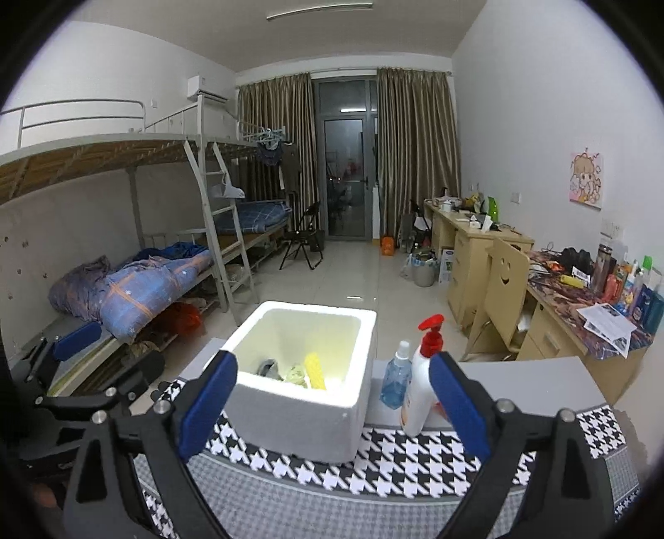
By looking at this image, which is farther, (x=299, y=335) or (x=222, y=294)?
(x=222, y=294)

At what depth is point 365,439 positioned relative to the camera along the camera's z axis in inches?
12.90

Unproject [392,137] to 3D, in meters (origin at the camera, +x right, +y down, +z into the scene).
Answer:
(0.850, -2.039, 3.101)

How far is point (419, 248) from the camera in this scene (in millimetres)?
2796

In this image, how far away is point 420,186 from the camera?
3.312m

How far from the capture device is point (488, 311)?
1.170 metres

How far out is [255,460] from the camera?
0.290 m

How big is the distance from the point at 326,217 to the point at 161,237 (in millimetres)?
2497

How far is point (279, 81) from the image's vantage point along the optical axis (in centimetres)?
295.0

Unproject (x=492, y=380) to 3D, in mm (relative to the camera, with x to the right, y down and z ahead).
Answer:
(314, 192, 399)

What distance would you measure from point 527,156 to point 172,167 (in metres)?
3.518

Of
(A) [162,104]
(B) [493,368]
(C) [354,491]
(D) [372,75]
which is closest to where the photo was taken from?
(C) [354,491]

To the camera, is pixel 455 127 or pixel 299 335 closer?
pixel 299 335

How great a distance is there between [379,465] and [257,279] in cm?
263.3

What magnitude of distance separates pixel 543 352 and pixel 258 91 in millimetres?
4495

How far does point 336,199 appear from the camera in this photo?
12.494ft

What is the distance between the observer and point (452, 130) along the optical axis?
9.408 ft

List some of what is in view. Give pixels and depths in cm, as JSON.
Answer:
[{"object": "white foam box", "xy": [307, 419], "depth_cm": 23.5}, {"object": "yellow sponge", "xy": [315, 370], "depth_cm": 33.4}]
